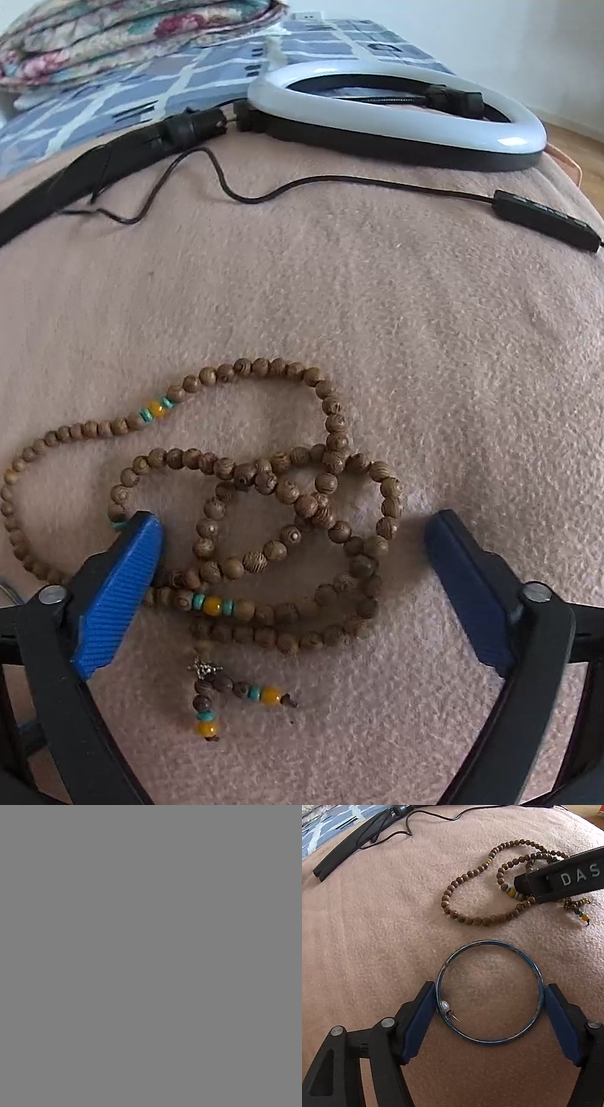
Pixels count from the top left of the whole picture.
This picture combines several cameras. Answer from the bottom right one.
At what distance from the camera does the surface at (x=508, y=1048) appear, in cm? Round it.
10 centimetres
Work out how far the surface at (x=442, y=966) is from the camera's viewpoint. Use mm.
128 millimetres
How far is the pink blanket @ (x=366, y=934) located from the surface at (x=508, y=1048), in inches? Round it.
5 inches
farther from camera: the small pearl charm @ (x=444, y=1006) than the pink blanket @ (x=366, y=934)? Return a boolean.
False
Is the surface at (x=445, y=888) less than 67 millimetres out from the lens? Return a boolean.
False
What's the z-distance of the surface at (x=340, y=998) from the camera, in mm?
130 millimetres
